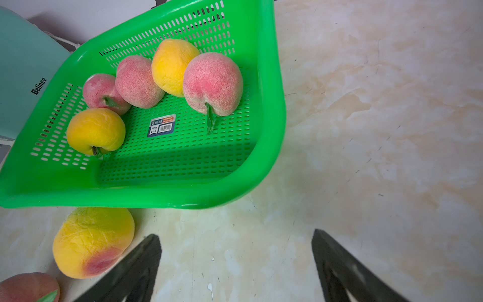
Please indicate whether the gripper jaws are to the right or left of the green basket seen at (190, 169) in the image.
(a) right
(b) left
a
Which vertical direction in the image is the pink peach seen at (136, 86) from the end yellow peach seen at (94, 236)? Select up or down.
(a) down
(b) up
b
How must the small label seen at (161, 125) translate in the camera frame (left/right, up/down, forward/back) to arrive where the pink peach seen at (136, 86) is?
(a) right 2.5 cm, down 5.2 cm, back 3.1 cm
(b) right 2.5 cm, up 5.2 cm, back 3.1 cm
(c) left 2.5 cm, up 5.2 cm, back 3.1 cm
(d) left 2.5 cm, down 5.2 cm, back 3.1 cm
c
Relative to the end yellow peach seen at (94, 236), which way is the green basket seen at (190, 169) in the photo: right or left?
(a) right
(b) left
a
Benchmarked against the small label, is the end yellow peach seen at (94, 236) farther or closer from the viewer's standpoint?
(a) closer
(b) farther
a
